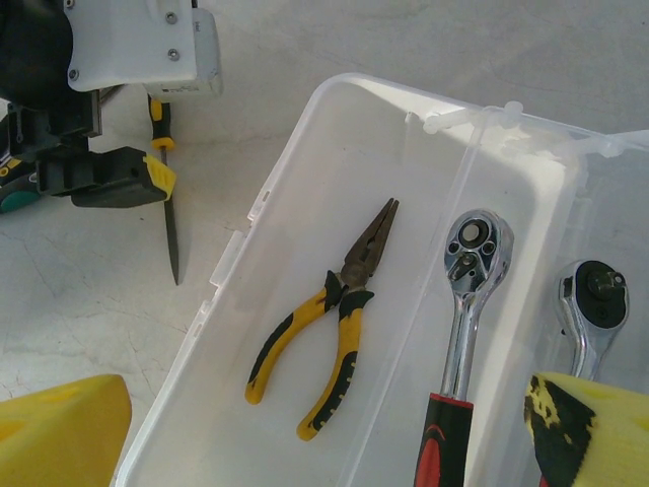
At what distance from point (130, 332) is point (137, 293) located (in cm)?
2.8

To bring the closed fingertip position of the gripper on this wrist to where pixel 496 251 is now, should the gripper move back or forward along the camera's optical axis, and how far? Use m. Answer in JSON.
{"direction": "forward", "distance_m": 0.078}

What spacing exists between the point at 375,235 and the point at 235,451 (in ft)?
0.537

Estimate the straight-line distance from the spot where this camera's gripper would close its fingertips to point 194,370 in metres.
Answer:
0.134

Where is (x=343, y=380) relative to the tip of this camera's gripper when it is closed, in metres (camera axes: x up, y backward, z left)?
(-0.047, -0.146, -0.013)

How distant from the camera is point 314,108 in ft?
0.771

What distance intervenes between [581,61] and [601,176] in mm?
166

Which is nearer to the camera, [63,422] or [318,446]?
[63,422]

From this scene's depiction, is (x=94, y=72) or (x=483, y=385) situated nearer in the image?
(x=94, y=72)

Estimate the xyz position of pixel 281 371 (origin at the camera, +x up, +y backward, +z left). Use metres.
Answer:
(-0.082, -0.256, 0.025)

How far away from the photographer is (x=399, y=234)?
27.5 cm

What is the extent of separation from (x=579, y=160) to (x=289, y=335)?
187 mm

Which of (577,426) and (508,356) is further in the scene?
(508,356)

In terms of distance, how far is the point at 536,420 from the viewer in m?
0.089

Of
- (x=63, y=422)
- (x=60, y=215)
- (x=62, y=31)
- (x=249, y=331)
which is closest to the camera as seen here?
(x=63, y=422)

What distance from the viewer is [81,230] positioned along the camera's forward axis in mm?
315

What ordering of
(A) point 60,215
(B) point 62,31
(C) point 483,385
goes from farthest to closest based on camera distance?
(A) point 60,215, (C) point 483,385, (B) point 62,31

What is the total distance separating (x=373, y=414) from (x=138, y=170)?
20.6 centimetres

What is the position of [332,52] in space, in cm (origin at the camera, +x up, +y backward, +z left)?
(16.4, -33.7, -1.1)

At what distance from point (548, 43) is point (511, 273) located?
194 mm

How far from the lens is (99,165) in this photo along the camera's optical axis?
0.237 m

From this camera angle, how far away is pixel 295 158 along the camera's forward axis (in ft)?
0.763

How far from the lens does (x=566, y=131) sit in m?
0.190

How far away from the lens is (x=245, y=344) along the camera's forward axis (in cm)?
26.5

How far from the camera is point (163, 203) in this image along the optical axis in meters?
0.310

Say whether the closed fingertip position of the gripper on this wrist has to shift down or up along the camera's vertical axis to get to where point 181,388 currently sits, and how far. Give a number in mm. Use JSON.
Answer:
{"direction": "down", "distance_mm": 37}

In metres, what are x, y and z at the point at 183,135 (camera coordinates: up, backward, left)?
(0.091, -0.330, 0.114)
